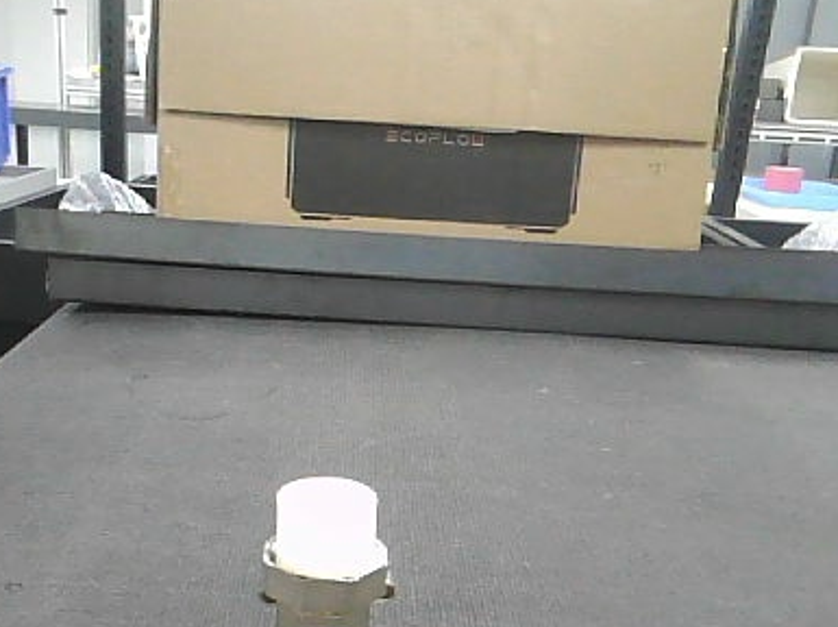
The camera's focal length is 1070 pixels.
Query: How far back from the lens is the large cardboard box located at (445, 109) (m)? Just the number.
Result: 0.870
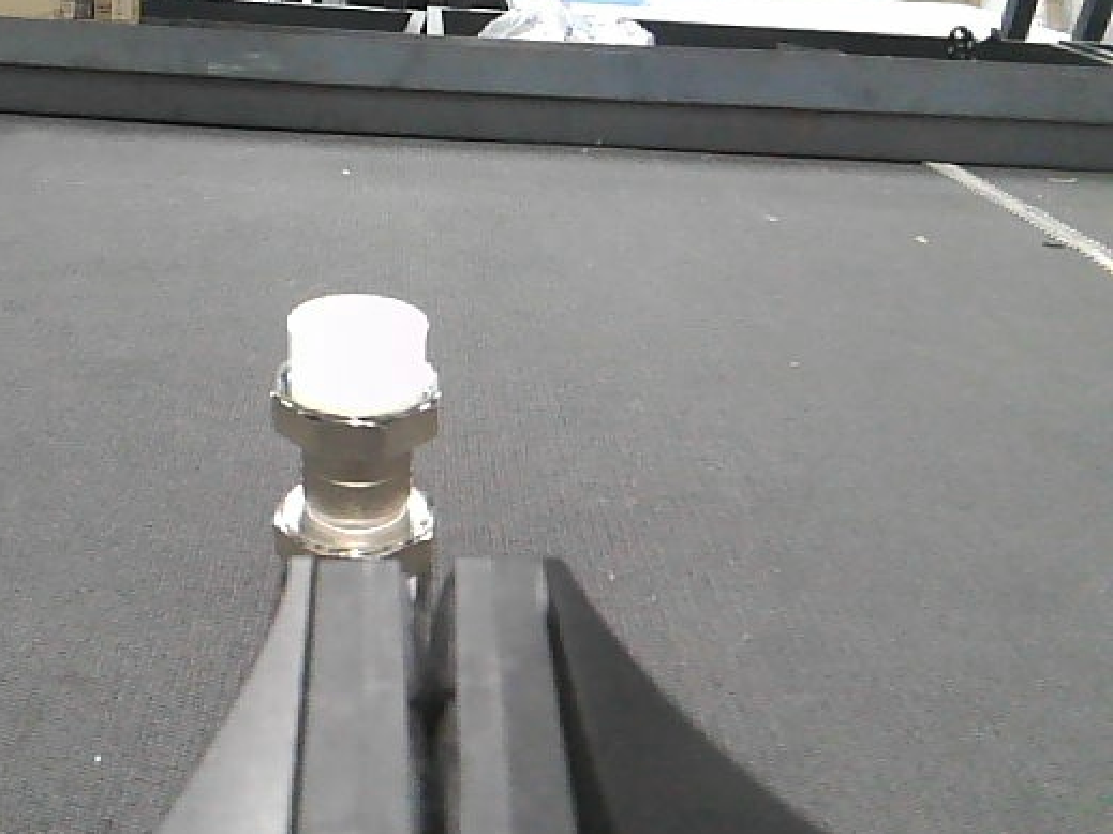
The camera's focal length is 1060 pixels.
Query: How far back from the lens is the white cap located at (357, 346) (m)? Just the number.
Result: 0.271
